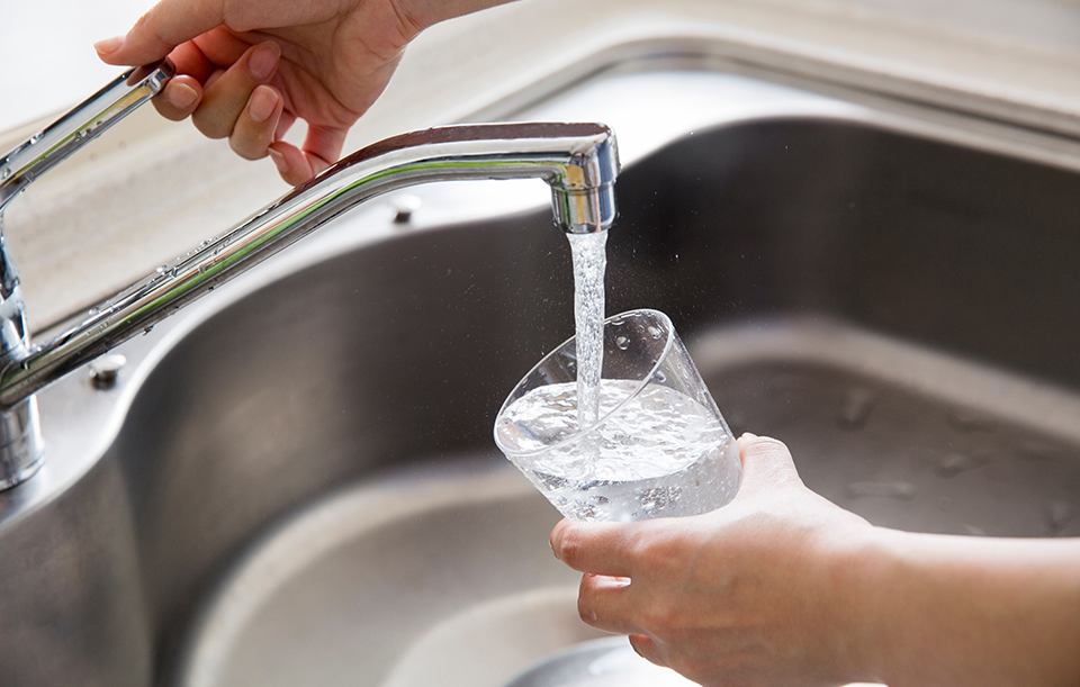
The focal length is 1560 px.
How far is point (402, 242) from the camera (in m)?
0.82
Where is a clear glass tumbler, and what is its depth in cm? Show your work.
Pixel: (628, 433)
Edge pixels: (502, 408), (738, 449)
Apparent span = √((738 - 502)² + (449 - 408)²) = 240 px
Physical span ≈ 8.9 cm
Depth = focal length · physical span / apparent span = 1560 · 8.9 / 240 = 57.9 cm
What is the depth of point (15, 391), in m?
0.64
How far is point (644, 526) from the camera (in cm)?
58.8
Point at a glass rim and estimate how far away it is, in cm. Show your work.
Pixel: (613, 409)
Edge pixels: (498, 448), (674, 326)
Apparent span = √((674 - 498)² + (448 - 326)²) = 214 px
Physical span ≈ 7.8 cm
Depth = focal length · physical span / apparent span = 1560 · 7.8 / 214 = 56.9 cm
